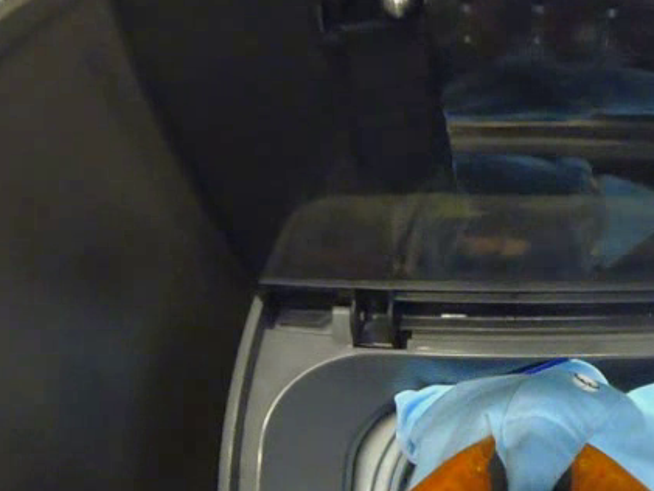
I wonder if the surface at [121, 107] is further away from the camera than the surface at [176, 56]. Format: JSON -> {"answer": true}
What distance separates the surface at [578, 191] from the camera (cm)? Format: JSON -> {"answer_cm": 17.2}
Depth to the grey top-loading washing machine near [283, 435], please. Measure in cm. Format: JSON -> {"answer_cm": 25.5}
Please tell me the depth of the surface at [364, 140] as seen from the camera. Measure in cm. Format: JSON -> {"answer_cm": 18.2}
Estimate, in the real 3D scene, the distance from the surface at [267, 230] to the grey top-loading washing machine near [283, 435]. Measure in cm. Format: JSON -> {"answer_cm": 12.0}
